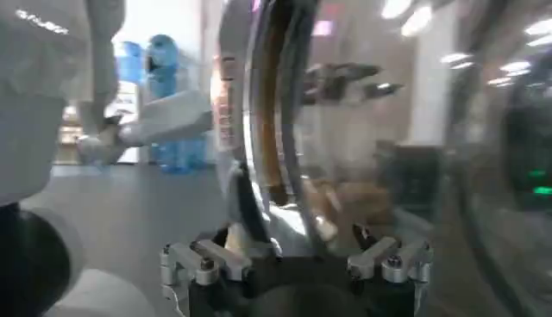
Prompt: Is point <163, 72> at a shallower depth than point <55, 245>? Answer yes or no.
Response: no

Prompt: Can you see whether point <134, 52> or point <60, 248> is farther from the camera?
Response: I'd go with point <134, 52>.

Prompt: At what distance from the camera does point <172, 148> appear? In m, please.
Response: 3.85 meters, roughly.

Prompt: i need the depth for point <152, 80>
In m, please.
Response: Its depth is about 3.87 meters.

